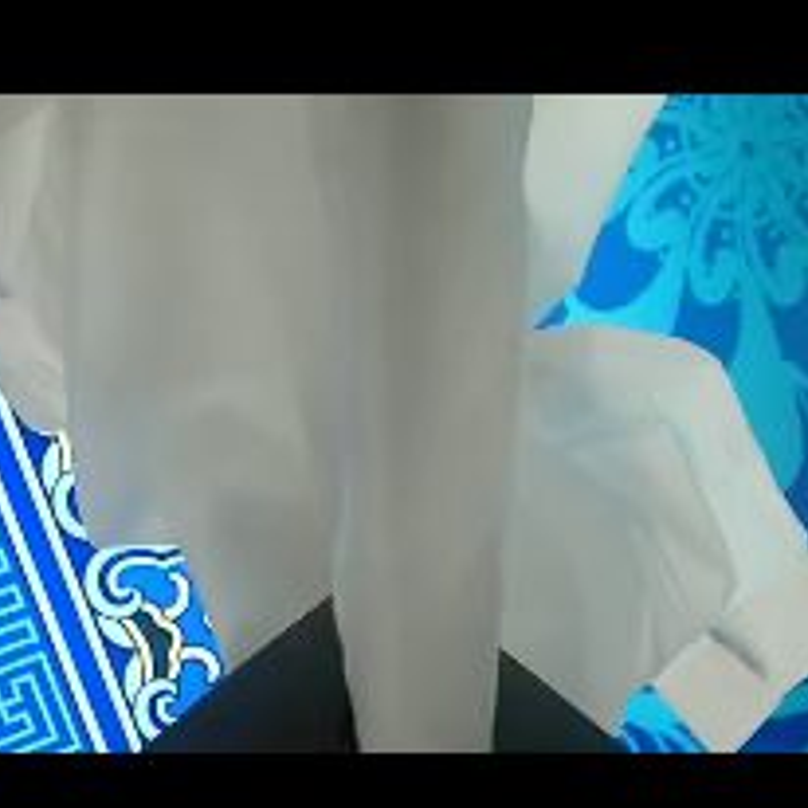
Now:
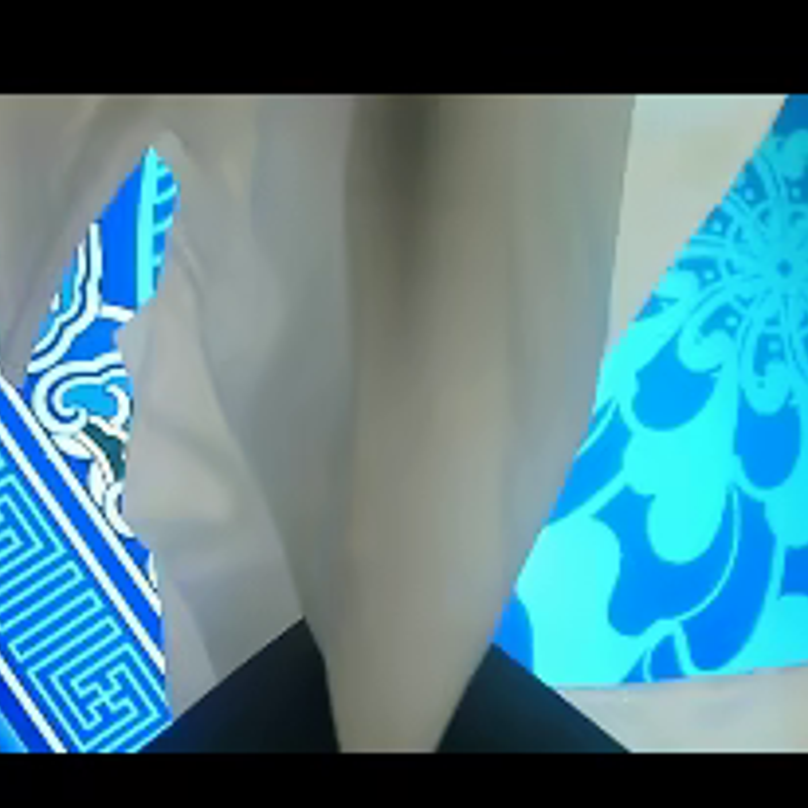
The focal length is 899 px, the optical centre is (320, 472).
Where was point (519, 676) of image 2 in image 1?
on the gripper
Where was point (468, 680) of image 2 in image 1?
on the gripper
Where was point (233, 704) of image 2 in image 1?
on the gripper
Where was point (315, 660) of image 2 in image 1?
on the gripper
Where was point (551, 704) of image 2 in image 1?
on the gripper
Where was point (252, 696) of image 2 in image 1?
on the gripper
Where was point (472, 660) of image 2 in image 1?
on the gripper
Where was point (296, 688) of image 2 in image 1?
on the gripper
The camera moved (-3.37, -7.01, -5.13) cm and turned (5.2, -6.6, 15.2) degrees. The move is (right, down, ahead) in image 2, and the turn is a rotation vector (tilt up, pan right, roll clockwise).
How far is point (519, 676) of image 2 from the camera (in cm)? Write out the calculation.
Same point in image 1: it moves with the camera, so can't triangulate
Estimated depth ≈ 12.4 cm
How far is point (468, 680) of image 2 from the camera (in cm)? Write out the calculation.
Same point in image 1: it moves with the camera, so can't triangulate
Estimated depth ≈ 12.6 cm
